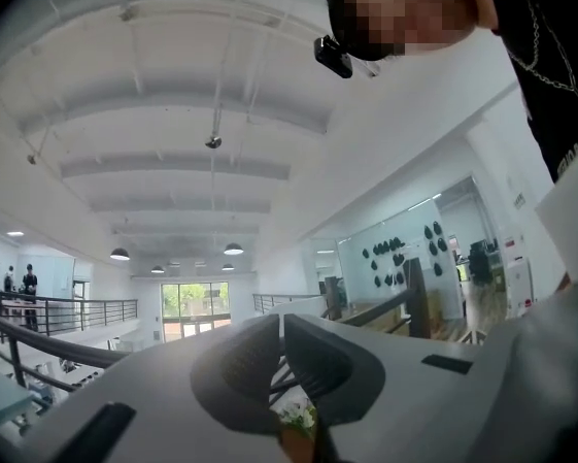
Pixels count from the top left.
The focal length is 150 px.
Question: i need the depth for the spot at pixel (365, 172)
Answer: Approximately 1.72 meters.

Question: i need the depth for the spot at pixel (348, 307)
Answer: Approximately 3.61 meters.

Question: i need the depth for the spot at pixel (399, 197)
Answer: Approximately 2.33 meters.

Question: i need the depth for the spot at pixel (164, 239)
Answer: Approximately 4.57 meters.

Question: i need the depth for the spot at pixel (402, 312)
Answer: Approximately 1.06 meters.

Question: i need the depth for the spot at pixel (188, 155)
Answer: Approximately 2.45 meters.

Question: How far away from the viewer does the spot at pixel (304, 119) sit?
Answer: Somewhere near 2.14 meters.

